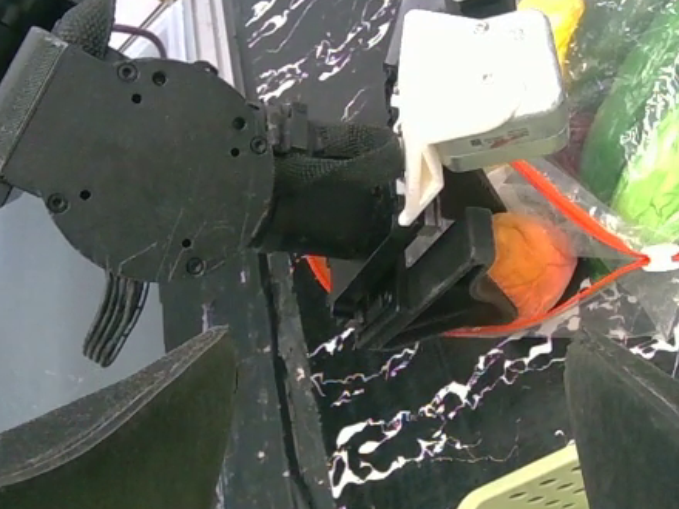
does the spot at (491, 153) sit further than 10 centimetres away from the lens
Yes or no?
yes

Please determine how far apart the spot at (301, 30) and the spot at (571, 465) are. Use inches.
19.3 inches

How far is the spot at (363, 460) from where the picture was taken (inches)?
16.4 inches

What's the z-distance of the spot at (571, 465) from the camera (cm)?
25.0 centimetres

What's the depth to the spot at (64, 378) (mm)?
705 millimetres

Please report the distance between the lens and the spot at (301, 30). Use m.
0.626 metres

